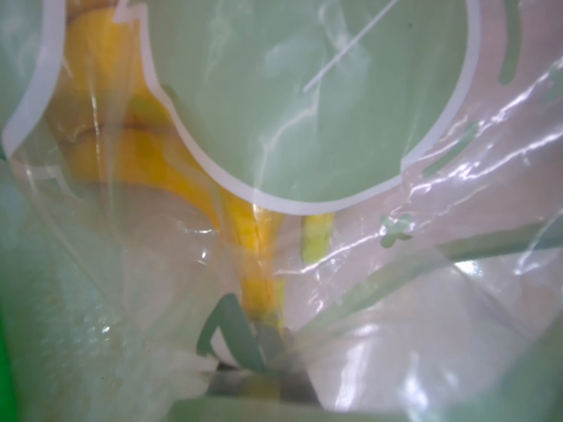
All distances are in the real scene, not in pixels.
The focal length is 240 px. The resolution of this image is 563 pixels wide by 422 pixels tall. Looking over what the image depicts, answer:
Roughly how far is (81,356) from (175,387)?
6.7cm

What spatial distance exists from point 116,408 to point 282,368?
5.78 inches

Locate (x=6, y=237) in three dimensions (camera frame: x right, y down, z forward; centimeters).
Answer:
(-20.6, 1.9, 15.9)

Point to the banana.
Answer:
[146, 164]

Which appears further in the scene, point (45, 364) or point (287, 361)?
point (45, 364)

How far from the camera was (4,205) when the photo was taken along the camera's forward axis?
163mm

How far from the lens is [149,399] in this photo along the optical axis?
0.147 metres

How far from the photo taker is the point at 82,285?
0.158 meters

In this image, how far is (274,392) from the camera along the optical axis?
0.223 feet

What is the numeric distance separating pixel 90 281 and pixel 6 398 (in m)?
0.077

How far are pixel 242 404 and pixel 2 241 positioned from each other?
0.726 feet

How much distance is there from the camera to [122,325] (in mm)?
155

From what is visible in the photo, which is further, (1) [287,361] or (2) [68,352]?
(2) [68,352]

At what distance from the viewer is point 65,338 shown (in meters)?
0.150

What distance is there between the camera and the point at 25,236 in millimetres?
160

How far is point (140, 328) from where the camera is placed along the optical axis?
15.3 centimetres

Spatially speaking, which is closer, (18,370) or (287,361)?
(287,361)

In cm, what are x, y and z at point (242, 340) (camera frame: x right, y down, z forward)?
(-1.4, 4.4, 8.5)
